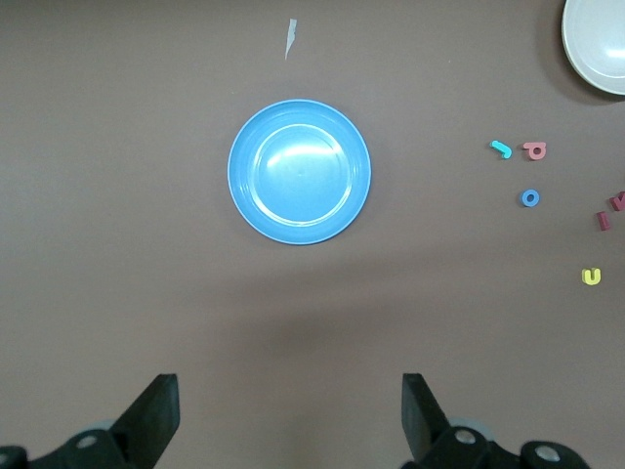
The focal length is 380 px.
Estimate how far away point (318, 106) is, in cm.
51.0
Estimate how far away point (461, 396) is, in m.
0.590
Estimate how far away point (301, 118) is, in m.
0.525
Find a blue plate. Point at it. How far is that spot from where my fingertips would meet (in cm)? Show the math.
Where the fingertips would meet: pixel (291, 381), depth: about 16.4 cm
Blue plate: pixel (298, 165), depth: about 53.7 cm
Ahead = object depth - fingertip depth = 53.7 - 16.4 = 37.3 cm
Right of the fingertips: about -1.4 cm
Down from the fingertips: about -16.6 cm
Total distance = sqrt(ahead^2 + right^2 + down^2) = sqrt(37.3^2 + (-1.4)^2 + (-16.6)^2) = 40.9 cm
